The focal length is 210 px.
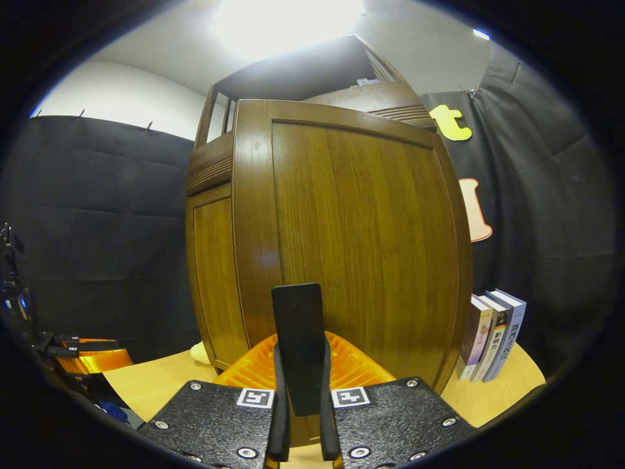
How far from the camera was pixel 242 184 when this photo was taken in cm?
16.5

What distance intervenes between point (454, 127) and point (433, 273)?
35.42 inches

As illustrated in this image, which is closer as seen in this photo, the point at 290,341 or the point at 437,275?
the point at 290,341

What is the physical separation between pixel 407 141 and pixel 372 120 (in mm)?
52

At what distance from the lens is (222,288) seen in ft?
1.240

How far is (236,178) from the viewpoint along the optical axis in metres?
0.164

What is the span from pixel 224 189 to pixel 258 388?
39.5 centimetres

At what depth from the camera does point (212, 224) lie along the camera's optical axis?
39.2 centimetres

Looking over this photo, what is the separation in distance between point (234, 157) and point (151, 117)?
172.5 centimetres

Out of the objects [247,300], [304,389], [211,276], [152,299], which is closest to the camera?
[304,389]

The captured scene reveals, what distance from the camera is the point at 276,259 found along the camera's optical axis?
0.532 ft

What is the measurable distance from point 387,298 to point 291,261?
105 mm

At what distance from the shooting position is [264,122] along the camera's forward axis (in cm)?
17.2

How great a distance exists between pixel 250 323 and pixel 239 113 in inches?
8.93

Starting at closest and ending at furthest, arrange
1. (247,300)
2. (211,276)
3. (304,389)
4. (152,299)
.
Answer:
(304,389)
(247,300)
(211,276)
(152,299)

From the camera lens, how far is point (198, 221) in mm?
411

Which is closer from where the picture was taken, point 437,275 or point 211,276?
point 437,275

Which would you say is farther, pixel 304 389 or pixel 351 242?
pixel 351 242

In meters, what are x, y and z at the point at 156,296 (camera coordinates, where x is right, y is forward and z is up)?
(-0.877, 0.887, -0.395)

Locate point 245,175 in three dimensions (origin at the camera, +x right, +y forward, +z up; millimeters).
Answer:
(-56, 165, 57)

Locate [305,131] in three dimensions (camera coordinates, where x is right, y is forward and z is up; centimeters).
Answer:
(-0.6, 17.9, 11.3)

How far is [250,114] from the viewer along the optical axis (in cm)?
17.1

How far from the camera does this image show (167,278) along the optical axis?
969 mm
